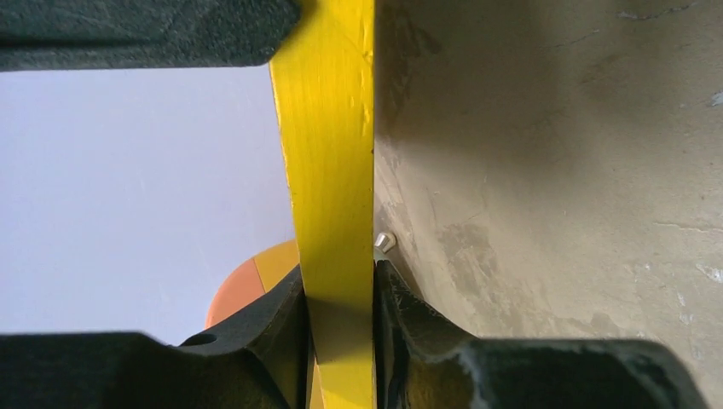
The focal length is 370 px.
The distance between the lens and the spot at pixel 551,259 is 254 millimetres.
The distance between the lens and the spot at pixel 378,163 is 453 millimetres.
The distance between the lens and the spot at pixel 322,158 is 85 millimetres.
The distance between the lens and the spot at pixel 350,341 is 119 millimetres.
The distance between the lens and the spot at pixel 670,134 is 167 millimetres.
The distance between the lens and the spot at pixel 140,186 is 536 millimetres.
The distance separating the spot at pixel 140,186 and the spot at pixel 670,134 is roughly 601 millimetres.
